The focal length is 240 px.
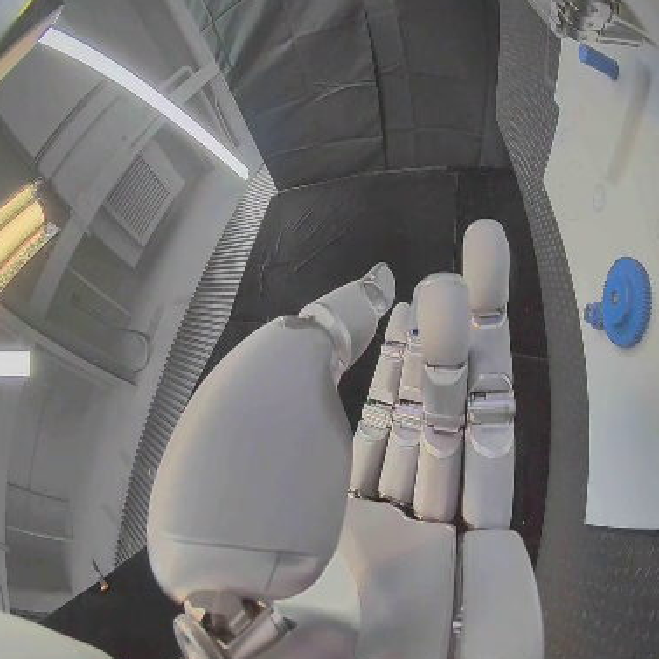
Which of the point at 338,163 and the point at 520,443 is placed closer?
the point at 520,443

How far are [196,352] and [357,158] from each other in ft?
3.916

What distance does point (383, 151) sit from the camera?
3.404ft

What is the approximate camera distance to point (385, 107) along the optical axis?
2.889ft

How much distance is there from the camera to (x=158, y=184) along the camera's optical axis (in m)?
1.579

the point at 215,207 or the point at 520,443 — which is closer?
the point at 520,443

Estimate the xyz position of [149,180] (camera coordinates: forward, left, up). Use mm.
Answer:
(1510, 1461, 1015)

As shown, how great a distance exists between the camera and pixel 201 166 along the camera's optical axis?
195.3cm

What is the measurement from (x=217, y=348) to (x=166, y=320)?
700 mm

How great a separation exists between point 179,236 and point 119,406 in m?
1.165

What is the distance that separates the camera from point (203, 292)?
1396 mm

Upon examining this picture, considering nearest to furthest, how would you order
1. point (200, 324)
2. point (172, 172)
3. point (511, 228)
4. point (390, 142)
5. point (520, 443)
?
point (520, 443)
point (511, 228)
point (390, 142)
point (200, 324)
point (172, 172)

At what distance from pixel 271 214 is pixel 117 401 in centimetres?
145.3

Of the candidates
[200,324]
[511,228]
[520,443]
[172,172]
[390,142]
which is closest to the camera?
[520,443]

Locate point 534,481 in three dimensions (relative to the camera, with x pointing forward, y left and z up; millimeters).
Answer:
(455, -571, -321)

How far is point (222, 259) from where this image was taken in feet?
4.684

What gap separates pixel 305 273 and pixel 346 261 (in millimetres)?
194

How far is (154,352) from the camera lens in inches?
54.78

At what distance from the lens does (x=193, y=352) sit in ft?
4.036

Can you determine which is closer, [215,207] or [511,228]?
[511,228]

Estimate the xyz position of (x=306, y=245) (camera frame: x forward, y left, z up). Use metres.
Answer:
(1.107, 0.107, 0.320)

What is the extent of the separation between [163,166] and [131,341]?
118.8 centimetres

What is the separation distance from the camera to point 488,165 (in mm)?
864
